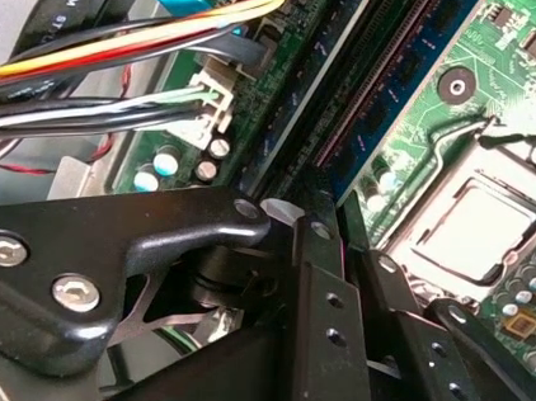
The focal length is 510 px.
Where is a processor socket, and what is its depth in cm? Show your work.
Position in the image: (494, 204)
Edges: (420, 280), (532, 164)
Size in the image = sqrt((532 - 420)^2 + (280 - 164)^2) = 161 px
True size ≈ 5.6 cm
Distance = focal length * true size / size in the image = 510 * 5.6 / 161 = 17.7 cm
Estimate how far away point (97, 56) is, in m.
0.10
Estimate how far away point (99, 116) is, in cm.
11.3
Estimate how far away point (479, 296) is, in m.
0.19
